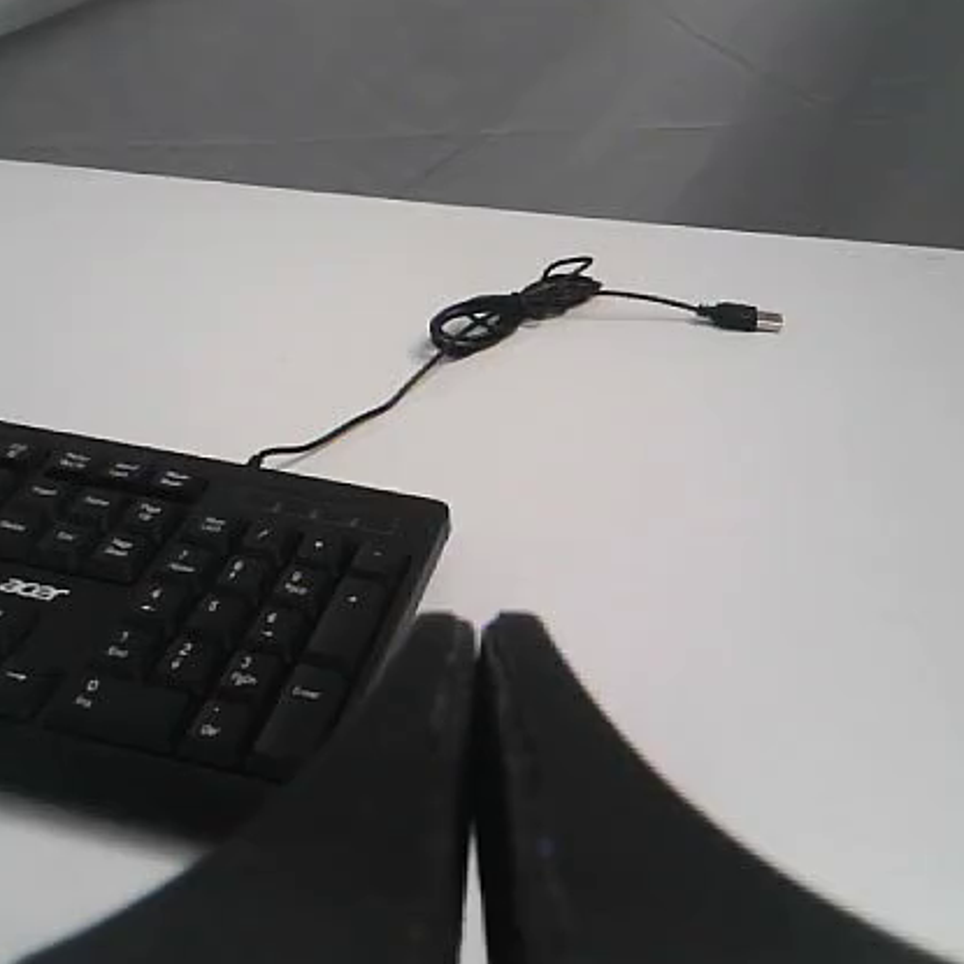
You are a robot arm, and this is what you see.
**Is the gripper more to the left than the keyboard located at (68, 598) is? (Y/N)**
N

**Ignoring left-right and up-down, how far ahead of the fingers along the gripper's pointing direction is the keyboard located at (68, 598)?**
21.5 centimetres

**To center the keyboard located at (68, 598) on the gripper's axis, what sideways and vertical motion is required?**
12.0 centimetres to the left; 9.7 centimetres down

